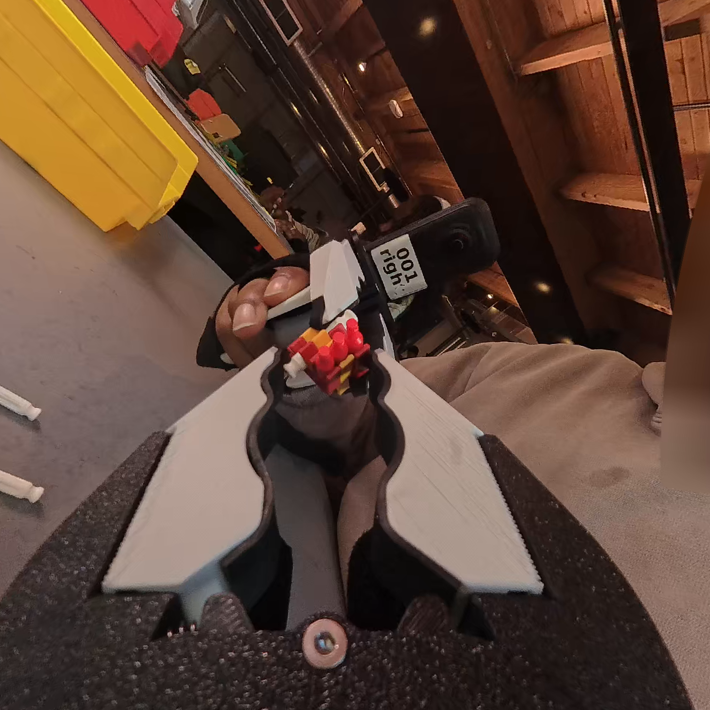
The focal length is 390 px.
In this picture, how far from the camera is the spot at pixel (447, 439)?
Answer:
9.4 centimetres
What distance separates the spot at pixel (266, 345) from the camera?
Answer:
25.0 centimetres
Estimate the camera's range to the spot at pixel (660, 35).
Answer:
263.8 centimetres
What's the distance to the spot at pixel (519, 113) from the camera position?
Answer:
394.0 centimetres
